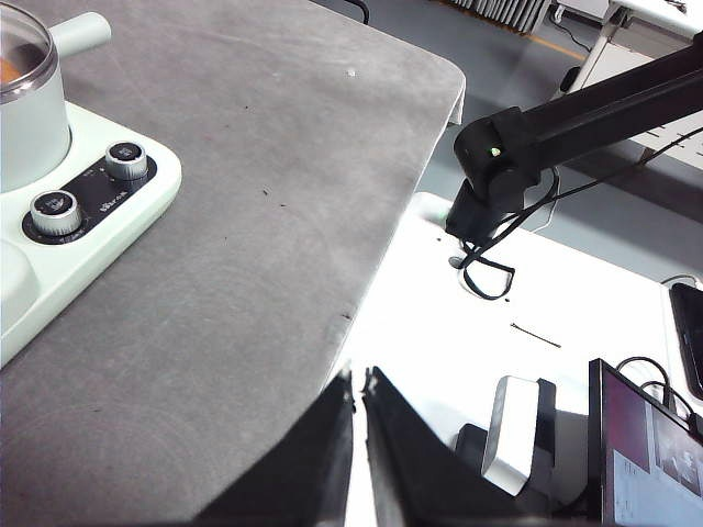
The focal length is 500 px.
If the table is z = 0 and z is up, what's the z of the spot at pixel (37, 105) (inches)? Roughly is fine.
5
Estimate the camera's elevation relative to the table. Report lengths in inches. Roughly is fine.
15
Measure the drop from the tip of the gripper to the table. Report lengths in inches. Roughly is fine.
11
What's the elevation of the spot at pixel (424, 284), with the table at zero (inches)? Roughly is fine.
0
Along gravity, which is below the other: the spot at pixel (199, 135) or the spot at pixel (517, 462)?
spot at pixel (199, 135)
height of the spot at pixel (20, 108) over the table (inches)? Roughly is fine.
5
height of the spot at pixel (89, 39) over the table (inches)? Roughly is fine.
4
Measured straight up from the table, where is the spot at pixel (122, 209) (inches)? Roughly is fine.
2
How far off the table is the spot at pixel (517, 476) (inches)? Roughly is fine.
4
